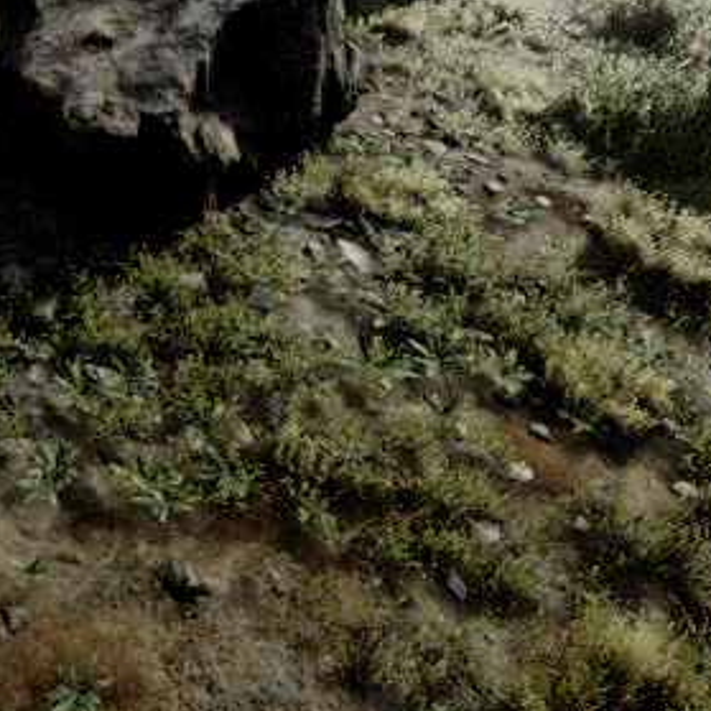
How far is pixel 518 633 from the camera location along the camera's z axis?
2.96 m

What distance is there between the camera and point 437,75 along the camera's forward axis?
703 cm

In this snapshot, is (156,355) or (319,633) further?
(156,355)

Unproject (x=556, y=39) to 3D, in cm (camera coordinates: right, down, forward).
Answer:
(184, -297, 818)

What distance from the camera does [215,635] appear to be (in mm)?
2614

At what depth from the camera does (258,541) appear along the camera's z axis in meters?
2.95

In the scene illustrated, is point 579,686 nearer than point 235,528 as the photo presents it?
Yes

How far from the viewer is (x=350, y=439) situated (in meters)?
3.49

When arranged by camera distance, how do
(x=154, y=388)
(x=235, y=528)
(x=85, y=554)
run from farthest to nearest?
(x=154, y=388), (x=235, y=528), (x=85, y=554)

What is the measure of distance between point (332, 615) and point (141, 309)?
1.76m

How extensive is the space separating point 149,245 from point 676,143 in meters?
4.21

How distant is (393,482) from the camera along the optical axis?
3.26 m

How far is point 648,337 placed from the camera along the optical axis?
4545 millimetres

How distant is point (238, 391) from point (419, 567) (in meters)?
1.12

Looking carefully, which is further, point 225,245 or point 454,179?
point 454,179

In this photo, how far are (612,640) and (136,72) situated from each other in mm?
3188

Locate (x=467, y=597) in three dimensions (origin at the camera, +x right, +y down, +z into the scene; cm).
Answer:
(40, 89, 302)

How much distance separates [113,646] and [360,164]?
357 cm

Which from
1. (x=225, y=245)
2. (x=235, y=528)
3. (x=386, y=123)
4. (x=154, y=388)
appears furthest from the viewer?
(x=386, y=123)

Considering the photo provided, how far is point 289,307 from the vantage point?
3.76 m

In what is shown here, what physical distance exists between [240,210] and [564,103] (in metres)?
3.25

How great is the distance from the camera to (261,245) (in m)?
4.44

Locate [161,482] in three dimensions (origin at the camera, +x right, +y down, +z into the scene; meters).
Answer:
(-0.74, 0.48, 2.99)
